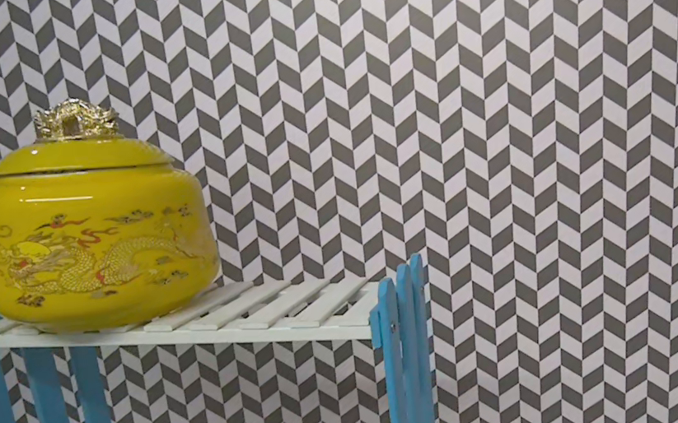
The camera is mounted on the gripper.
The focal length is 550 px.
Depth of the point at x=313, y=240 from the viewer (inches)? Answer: 26.3 in.
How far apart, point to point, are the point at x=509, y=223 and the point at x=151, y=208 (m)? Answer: 0.381 m.
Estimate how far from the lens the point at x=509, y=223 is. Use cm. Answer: 59.6 cm.
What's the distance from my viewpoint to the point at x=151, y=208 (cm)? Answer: 36.6 cm.
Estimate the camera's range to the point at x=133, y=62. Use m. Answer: 0.700 m.
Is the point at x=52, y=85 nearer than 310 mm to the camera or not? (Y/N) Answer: N.
